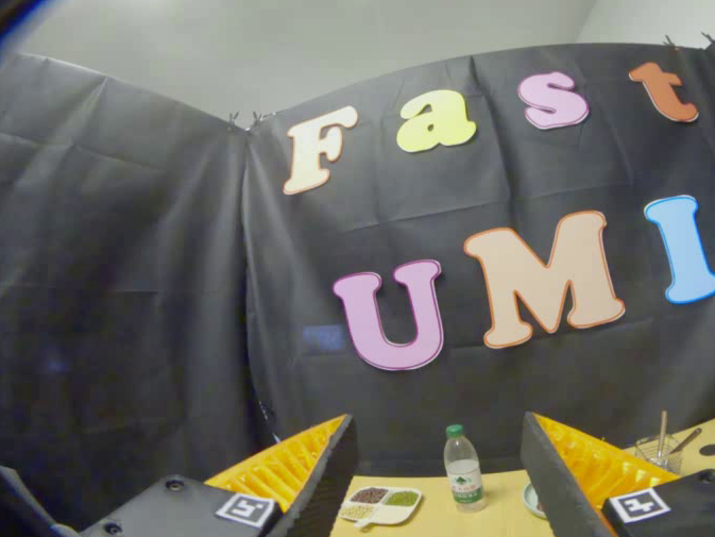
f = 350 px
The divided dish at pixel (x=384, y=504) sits 23.1 in from the camera.
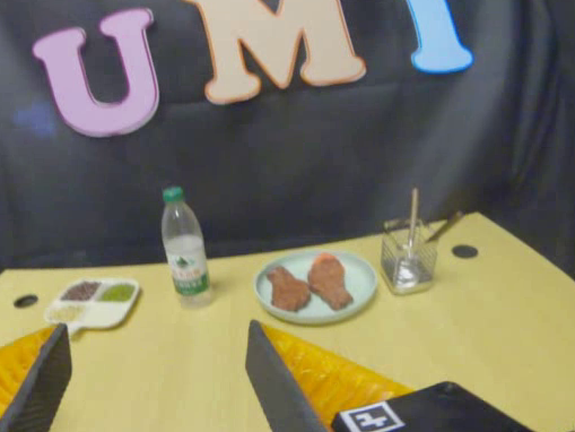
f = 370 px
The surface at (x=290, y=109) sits 31.6 in from the camera.
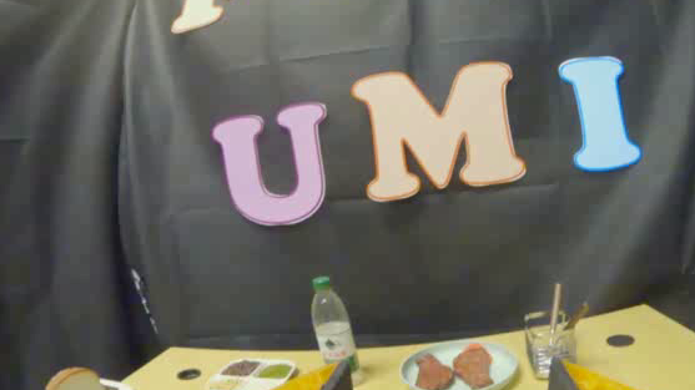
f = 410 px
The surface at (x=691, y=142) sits 28.1 in from the camera.
